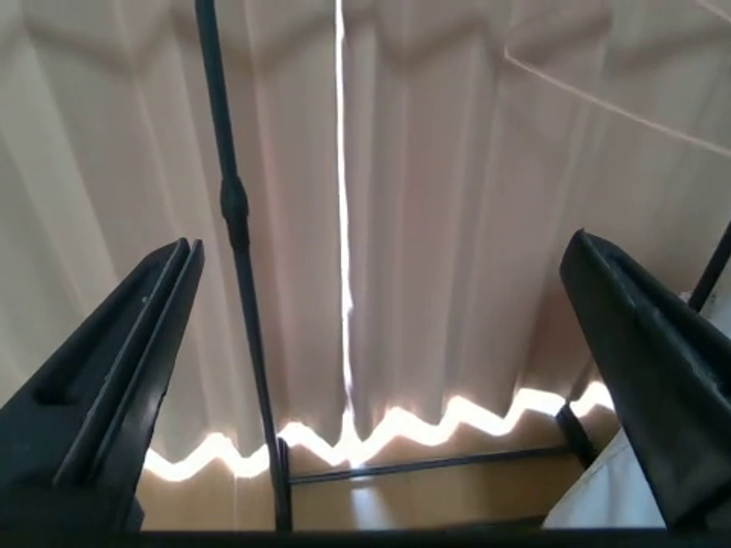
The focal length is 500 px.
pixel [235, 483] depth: 1.16 meters
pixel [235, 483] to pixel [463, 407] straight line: 0.58 meters
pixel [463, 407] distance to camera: 1.26 meters
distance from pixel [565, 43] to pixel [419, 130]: 0.24 meters
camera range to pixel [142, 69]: 0.67 meters
